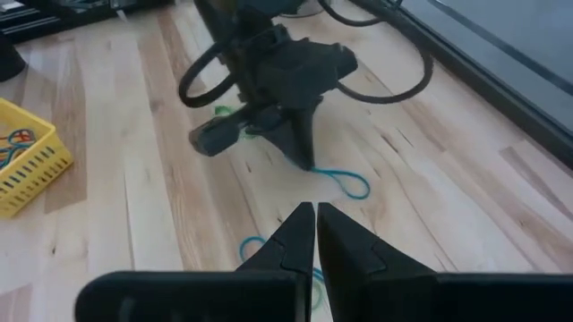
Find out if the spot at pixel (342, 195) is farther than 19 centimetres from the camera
Yes
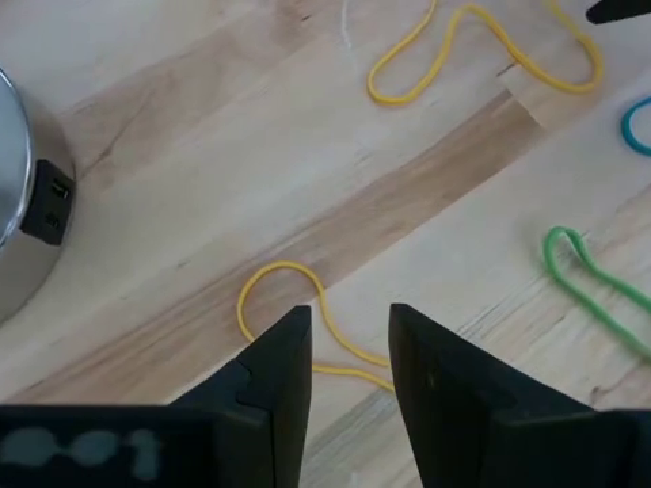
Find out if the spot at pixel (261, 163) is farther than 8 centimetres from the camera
Yes
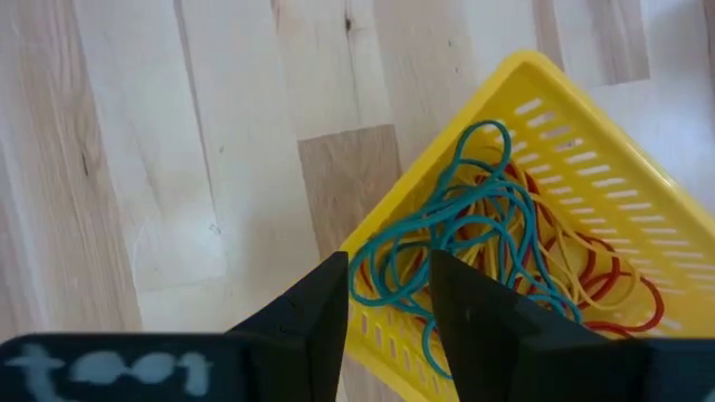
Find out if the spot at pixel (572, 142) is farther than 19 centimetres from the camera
No
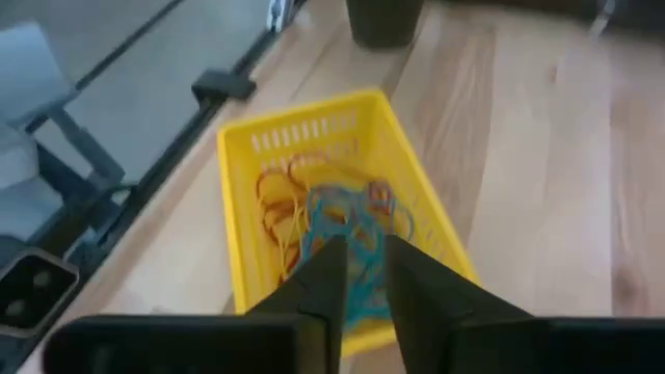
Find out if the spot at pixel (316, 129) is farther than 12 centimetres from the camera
Yes
